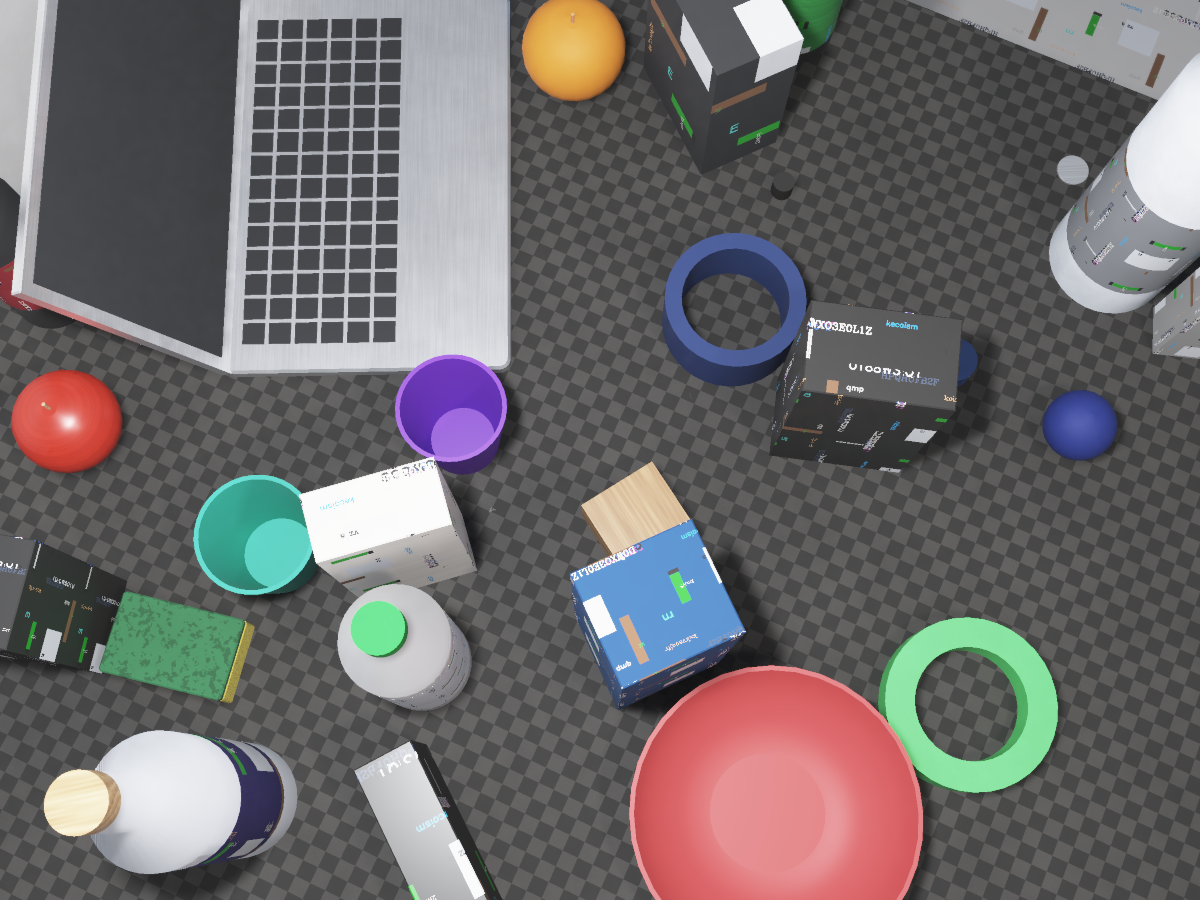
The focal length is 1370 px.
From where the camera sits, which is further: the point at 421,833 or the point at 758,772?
the point at 758,772

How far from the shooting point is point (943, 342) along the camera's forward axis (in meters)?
0.833

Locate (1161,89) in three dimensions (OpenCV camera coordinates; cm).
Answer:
(82.4, -52.9, 201.0)

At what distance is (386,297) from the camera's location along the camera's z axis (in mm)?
1002

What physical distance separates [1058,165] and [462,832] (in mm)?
655

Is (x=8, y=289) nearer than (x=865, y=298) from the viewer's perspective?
Yes

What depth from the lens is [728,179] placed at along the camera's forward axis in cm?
103.8

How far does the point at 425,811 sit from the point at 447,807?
0.026m

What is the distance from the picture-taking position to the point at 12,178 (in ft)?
3.997

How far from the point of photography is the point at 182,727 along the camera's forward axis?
93.9 cm

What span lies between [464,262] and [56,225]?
28.4 cm

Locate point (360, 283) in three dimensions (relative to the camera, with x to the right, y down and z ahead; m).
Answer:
(-0.176, -0.122, 1.004)

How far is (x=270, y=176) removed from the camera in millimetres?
1026

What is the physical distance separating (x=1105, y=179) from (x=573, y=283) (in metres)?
0.376

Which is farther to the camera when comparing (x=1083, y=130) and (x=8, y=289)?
(x=1083, y=130)

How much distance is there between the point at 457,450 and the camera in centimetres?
98.3

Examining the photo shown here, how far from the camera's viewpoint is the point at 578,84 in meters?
1.005
